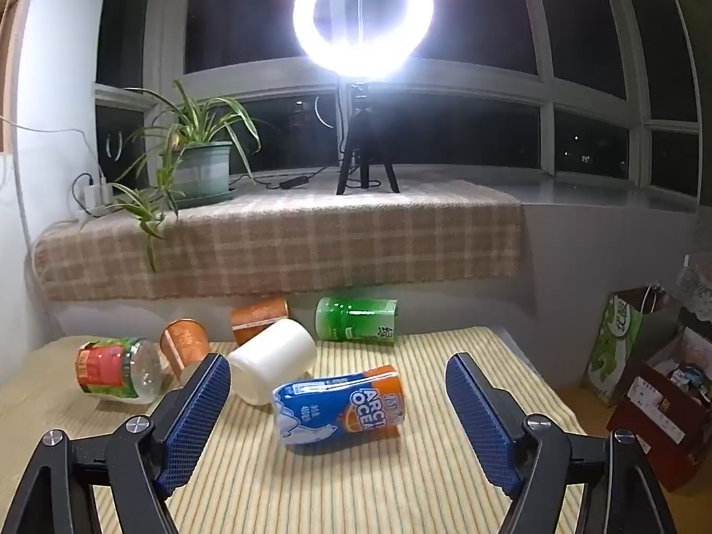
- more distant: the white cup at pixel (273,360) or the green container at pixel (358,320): green container
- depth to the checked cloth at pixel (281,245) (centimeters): 46
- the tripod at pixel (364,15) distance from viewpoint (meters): 0.44
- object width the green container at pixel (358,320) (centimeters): 6
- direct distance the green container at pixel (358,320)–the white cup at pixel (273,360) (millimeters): 146
